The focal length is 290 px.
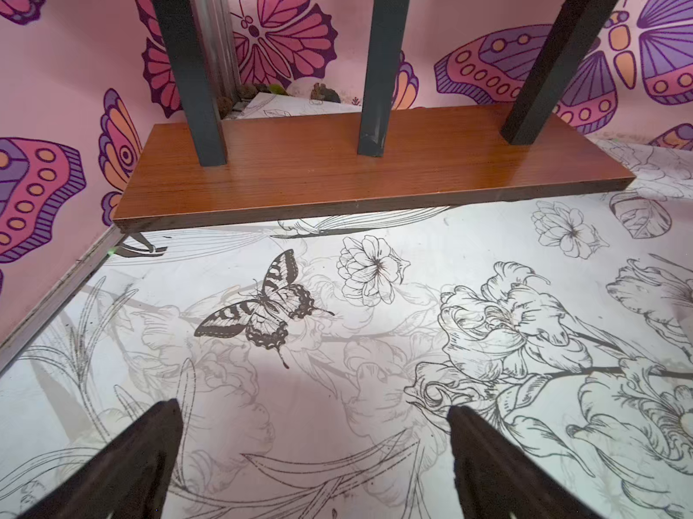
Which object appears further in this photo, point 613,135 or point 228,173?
point 613,135

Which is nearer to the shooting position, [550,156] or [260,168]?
[260,168]

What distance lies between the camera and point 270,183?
0.258 metres

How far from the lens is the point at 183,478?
13.9cm

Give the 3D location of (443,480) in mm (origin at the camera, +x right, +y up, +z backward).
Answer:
(47, -102, -152)

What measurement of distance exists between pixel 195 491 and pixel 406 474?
0.342ft

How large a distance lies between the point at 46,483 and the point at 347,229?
0.754 feet

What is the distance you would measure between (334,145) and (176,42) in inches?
6.15

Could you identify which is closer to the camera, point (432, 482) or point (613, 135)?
point (432, 482)

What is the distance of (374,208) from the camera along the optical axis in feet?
0.862

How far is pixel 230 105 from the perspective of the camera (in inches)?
15.35

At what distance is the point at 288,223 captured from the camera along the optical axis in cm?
24.9

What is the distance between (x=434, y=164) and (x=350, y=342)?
0.188m

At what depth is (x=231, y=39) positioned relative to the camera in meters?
0.380

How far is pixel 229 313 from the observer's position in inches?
7.63

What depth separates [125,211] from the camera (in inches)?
8.75

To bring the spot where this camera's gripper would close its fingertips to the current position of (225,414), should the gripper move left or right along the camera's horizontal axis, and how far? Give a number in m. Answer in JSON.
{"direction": "left", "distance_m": 0.058}

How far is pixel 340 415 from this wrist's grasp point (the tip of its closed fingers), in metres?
0.076

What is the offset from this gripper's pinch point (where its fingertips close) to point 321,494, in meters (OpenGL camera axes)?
(-0.002, -0.058, -0.047)

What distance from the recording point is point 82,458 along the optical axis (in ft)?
0.450

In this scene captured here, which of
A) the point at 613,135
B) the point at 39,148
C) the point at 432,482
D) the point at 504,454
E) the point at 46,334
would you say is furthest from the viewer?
the point at 613,135

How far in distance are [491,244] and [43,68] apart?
15.36 inches

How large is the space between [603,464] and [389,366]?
11.1 centimetres

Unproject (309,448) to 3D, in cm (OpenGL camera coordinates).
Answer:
(-2.1, -9.3, -15.3)

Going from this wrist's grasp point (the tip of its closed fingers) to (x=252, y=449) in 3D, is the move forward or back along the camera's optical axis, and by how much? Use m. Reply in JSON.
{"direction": "forward", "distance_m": 0.054}

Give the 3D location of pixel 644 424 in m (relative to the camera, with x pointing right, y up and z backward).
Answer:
(0.160, -0.083, -0.180)

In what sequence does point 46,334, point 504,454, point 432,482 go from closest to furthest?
point 504,454 < point 432,482 < point 46,334
